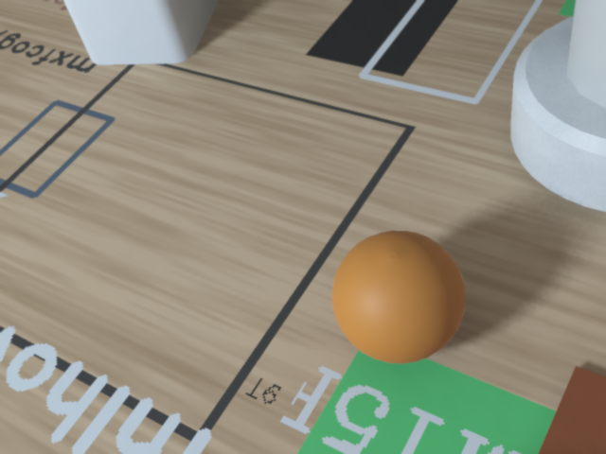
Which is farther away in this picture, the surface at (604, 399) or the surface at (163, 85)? the surface at (163, 85)
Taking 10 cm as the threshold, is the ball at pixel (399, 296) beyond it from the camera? yes
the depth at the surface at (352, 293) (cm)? 21.9 cm
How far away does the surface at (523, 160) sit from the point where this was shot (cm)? 28.3 cm
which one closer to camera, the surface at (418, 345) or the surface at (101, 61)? the surface at (418, 345)
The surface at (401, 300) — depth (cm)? 21.2 cm
